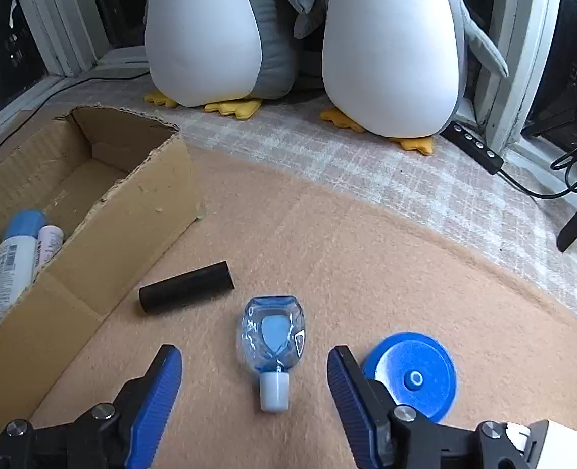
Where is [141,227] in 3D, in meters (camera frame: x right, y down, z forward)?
(-0.078, -0.005, 0.154)

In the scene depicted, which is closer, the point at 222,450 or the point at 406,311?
the point at 222,450

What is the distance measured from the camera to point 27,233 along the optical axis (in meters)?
0.166

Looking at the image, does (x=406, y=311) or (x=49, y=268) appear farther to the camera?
(x=406, y=311)

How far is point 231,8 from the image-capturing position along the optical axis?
21.6 cm

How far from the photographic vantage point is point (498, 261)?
7.17 inches

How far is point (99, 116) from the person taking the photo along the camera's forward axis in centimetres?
20.6

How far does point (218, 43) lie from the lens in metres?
0.235

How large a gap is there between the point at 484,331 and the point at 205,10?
314mm

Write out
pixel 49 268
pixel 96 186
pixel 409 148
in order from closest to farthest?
pixel 49 268, pixel 96 186, pixel 409 148

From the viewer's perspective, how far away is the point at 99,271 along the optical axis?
13.6cm

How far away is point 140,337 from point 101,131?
7.09 inches

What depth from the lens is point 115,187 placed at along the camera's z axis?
128 mm

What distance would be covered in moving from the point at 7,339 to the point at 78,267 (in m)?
0.050

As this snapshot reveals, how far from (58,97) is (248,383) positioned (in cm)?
58.8

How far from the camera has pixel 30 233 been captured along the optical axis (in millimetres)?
167

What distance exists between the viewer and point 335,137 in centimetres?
26.2

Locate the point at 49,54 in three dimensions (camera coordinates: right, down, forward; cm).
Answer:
(-46.6, -39.5, 42.3)

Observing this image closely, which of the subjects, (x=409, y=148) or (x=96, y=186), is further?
(x=409, y=148)

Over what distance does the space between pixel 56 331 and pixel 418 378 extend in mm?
178

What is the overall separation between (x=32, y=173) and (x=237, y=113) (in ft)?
0.657

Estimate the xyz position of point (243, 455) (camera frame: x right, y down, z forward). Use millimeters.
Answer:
(-18, 99, 115)

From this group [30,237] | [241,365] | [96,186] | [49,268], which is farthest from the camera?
[96,186]
